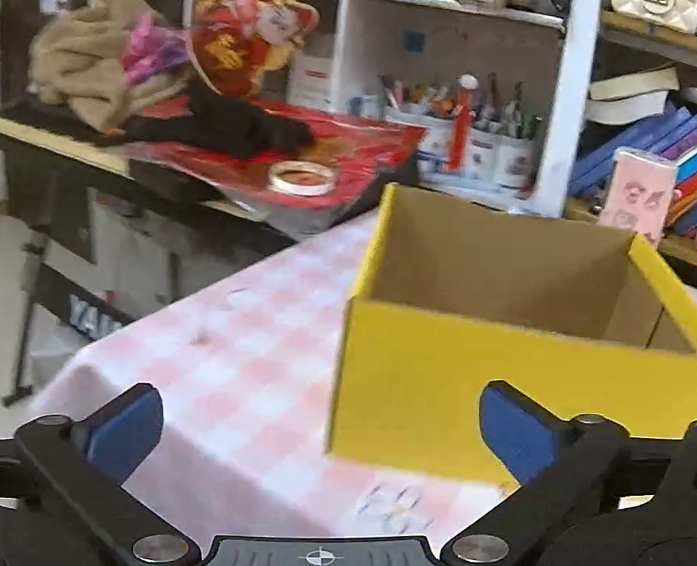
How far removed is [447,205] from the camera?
0.469 m

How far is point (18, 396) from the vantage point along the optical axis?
1283 millimetres

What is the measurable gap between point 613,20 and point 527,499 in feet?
2.446

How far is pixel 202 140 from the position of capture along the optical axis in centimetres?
76.4

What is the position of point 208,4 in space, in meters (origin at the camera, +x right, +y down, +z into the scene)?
(-0.246, -0.492, 0.855)

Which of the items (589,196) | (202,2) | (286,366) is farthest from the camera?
(202,2)

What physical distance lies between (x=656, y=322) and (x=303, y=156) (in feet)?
1.760

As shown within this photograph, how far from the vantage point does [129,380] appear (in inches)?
14.65

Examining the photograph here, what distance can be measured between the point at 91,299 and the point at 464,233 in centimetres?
95.5

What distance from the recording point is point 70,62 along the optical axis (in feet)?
3.211

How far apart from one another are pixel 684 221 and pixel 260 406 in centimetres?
67.9

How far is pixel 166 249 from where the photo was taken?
1.276 meters

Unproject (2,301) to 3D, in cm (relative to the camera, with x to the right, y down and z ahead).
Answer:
(-122.5, 8.0, 166.3)

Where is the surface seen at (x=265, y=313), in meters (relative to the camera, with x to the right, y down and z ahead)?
(-0.073, 0.027, 0.480)

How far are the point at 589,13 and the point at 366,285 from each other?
0.570 metres

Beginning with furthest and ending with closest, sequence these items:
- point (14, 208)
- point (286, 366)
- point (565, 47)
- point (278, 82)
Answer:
point (14, 208) → point (278, 82) → point (565, 47) → point (286, 366)

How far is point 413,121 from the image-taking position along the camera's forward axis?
961 millimetres

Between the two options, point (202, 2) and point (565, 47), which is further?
point (202, 2)

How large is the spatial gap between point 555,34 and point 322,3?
1.449 feet

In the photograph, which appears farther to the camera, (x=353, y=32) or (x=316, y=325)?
(x=353, y=32)

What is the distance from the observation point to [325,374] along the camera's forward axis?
413 mm

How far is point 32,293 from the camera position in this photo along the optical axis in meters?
1.223

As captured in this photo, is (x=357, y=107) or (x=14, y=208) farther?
(x=14, y=208)
